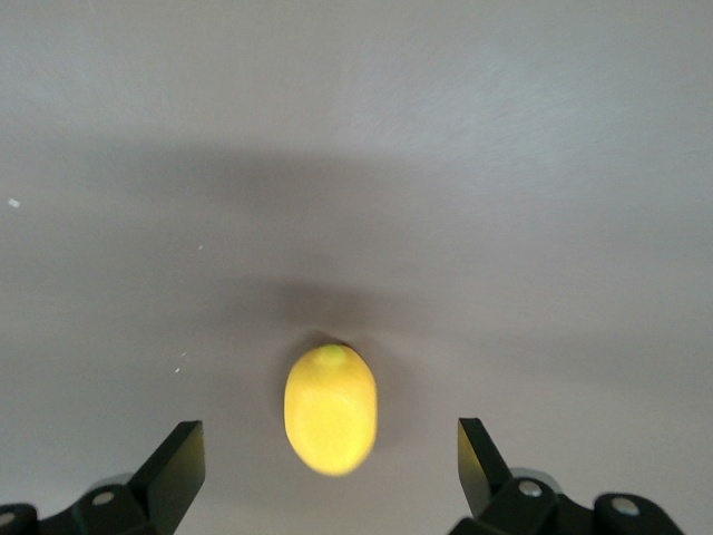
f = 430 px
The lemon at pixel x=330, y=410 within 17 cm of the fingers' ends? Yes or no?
yes
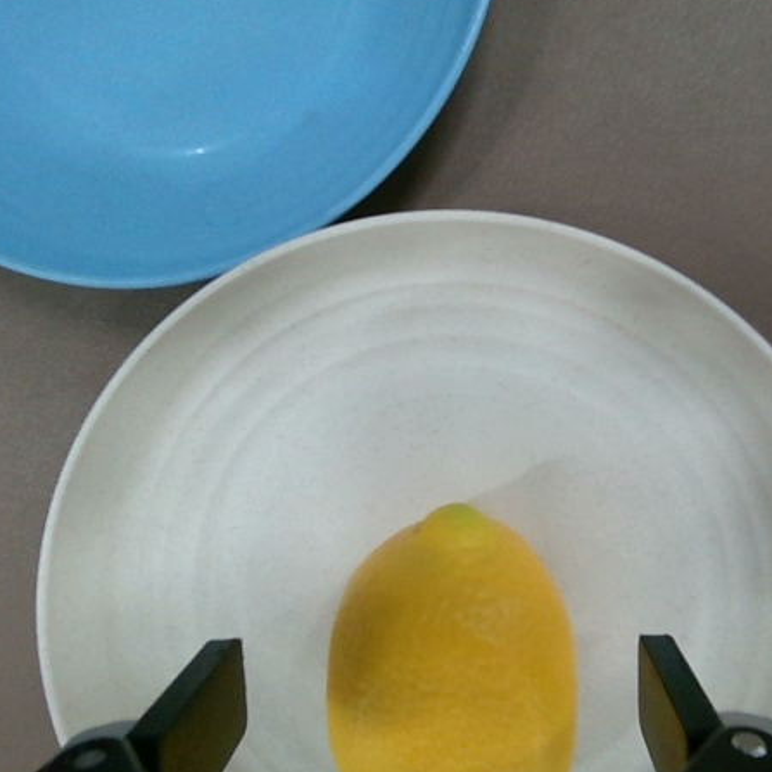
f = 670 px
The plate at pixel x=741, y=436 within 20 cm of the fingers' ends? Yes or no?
yes
